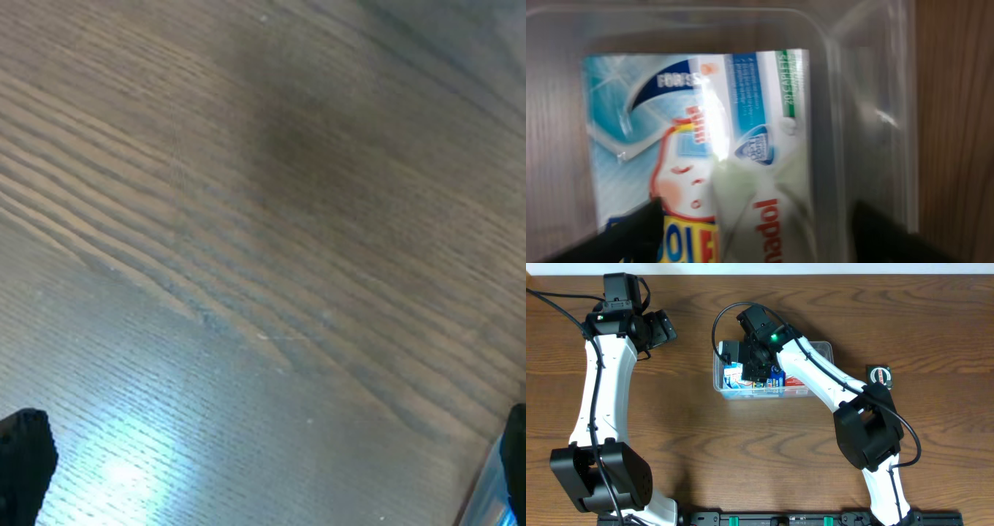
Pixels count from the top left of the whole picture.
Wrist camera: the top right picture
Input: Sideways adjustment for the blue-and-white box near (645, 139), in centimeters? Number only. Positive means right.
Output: -5.8
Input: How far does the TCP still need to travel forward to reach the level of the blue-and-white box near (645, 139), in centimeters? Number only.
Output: 3.8
